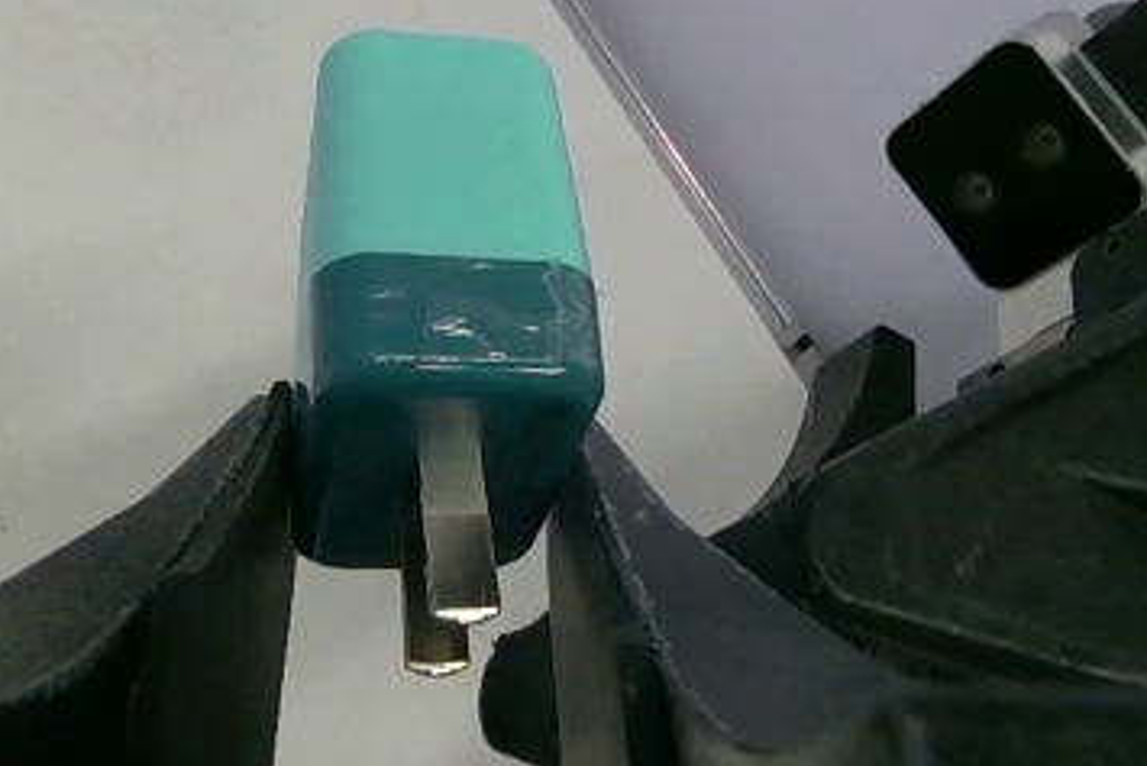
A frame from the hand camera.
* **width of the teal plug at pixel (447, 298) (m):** 0.03
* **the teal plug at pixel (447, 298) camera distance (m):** 0.11
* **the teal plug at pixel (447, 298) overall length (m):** 0.06
